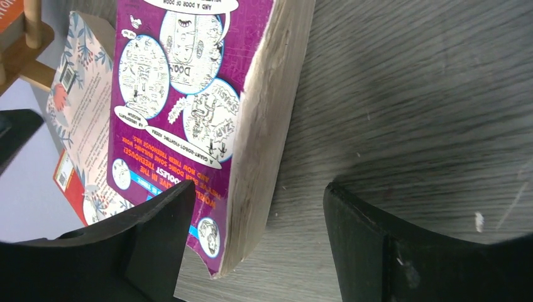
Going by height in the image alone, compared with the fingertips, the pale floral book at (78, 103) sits higher.
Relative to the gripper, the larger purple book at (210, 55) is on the left.
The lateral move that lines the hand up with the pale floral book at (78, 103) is 177 millimetres left.
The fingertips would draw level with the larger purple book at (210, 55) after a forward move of 42 millimetres.
